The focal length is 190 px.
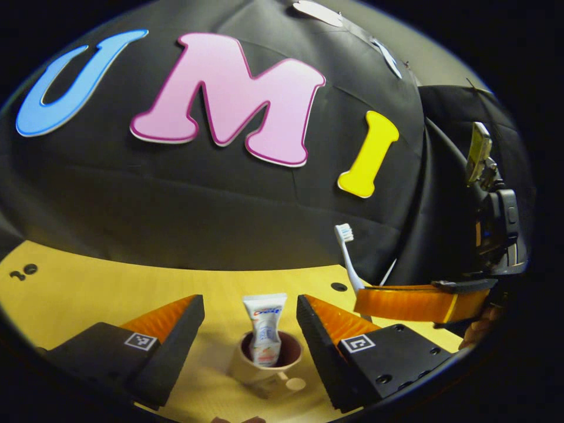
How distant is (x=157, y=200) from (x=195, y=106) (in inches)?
8.37

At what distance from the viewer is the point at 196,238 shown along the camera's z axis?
37.1cm

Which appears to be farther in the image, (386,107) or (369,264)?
(369,264)

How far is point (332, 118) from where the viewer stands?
1.329 ft

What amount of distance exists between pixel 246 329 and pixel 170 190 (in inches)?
12.84

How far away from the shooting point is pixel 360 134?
462mm

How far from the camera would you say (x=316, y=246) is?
21.51 inches

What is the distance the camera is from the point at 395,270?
696 mm

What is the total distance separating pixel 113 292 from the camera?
0.219m

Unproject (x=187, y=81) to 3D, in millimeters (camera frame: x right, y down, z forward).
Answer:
(-154, -269, 226)

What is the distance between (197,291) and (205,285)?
0.112 ft

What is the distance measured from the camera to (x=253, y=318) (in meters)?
0.176

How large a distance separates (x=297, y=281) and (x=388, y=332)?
0.444 metres

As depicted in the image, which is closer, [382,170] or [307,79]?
[307,79]

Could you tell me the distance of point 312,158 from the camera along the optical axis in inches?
16.50

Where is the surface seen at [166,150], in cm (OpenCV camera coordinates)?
(-19.6, -12.6, 26.8)

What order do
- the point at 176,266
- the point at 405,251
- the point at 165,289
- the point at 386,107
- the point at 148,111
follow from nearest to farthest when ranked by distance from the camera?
the point at 148,111
the point at 165,289
the point at 176,266
the point at 386,107
the point at 405,251
